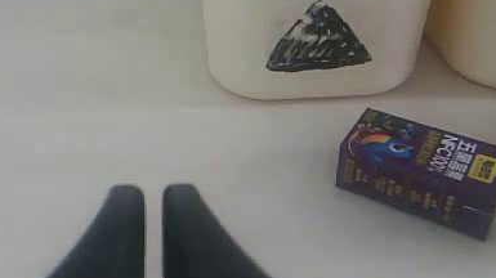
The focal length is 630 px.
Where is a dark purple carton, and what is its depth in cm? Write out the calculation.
Position in the image: (446, 176)
Opposite edges: (406, 212), (436, 128)
Size in pixels = √((436 − 406)² + (212 − 128)²) = 89 px
Physical size ≈ 5.5 cm
Distance = focal length × physical size / size in pixels = 630 × 5.5 / 89 = 38.9 cm
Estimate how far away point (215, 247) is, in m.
0.09
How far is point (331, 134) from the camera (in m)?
0.45
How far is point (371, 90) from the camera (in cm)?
48.1
